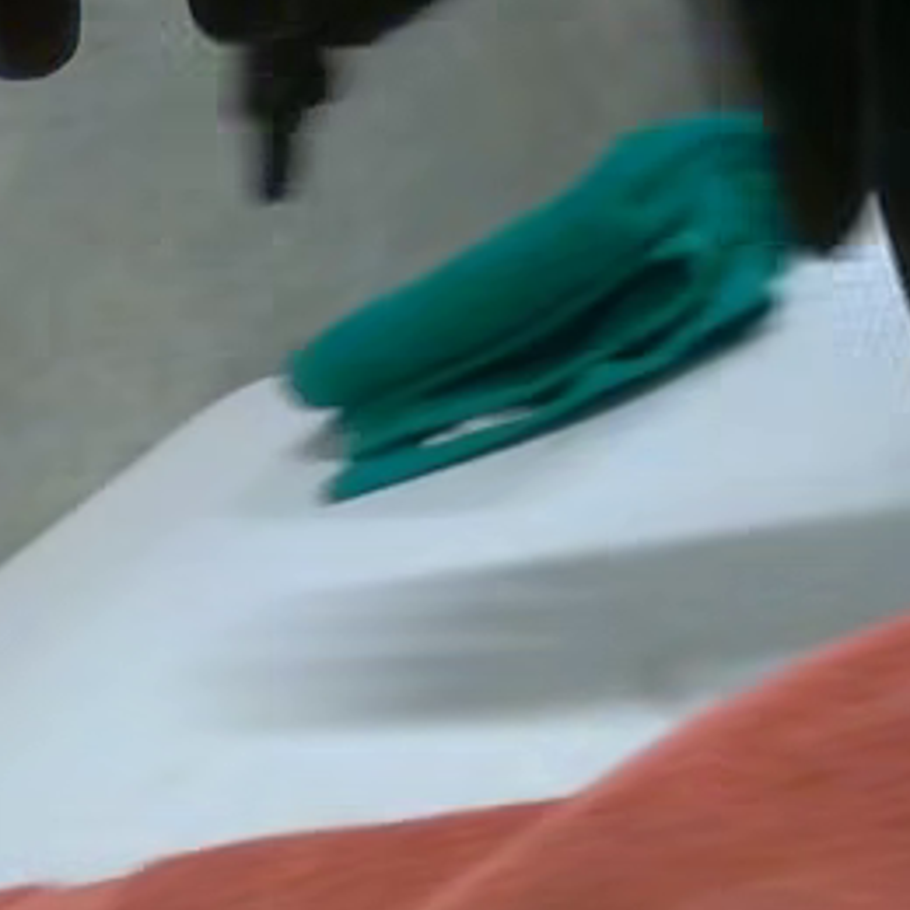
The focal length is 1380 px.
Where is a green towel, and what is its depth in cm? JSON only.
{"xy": [649, 264], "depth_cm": 54.5}
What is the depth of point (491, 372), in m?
0.60
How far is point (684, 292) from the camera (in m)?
0.54
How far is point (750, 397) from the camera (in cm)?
49.9
